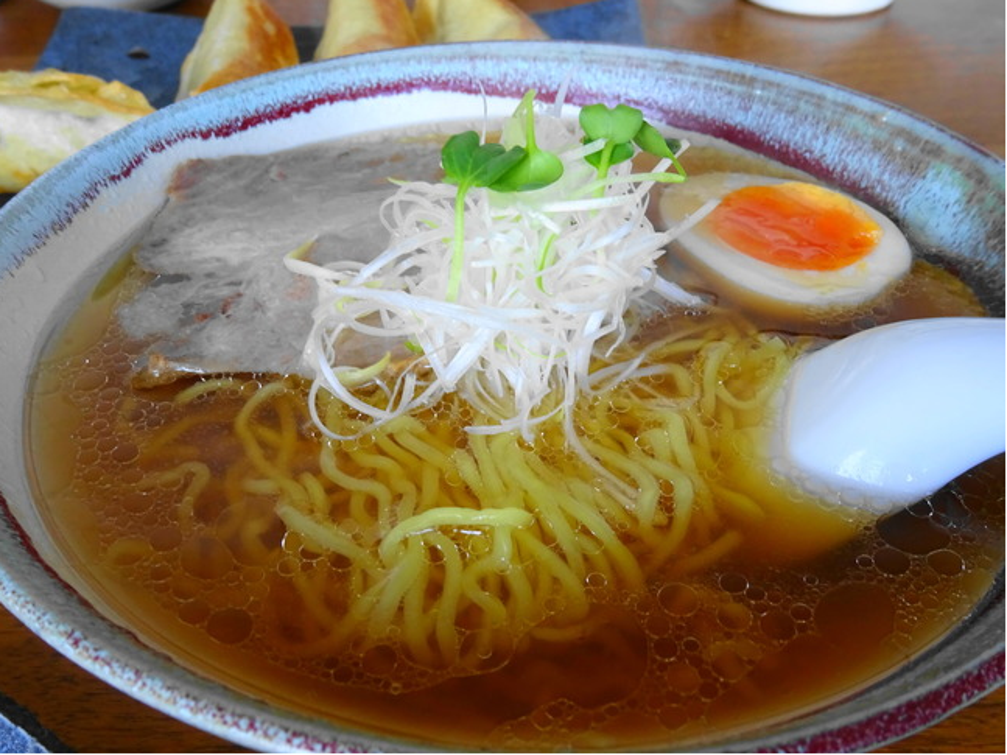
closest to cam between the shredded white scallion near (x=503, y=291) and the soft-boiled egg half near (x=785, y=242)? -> The shredded white scallion
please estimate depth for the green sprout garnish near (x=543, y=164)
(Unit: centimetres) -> Around 21.0 centimetres
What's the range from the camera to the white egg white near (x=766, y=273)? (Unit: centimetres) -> Around 24.9 centimetres
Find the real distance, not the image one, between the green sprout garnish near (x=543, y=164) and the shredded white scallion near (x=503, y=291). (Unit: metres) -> Around 0.024 metres
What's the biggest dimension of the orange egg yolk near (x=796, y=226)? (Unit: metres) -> Around 0.038 metres
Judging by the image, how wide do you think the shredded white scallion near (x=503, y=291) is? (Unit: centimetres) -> Around 6.8 centimetres
